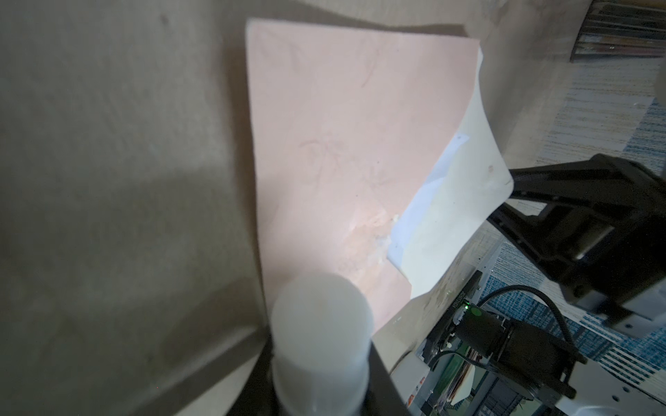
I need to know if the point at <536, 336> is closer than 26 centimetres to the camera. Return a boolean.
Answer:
False
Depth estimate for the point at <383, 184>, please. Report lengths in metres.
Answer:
Maybe 0.09 metres.
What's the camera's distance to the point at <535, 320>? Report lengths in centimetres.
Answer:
Depth: 61 centimetres.
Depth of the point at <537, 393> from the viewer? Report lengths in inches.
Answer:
Close to 12 inches.
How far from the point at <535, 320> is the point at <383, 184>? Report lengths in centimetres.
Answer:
approx 81 centimetres
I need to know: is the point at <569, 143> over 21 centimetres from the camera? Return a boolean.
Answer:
True
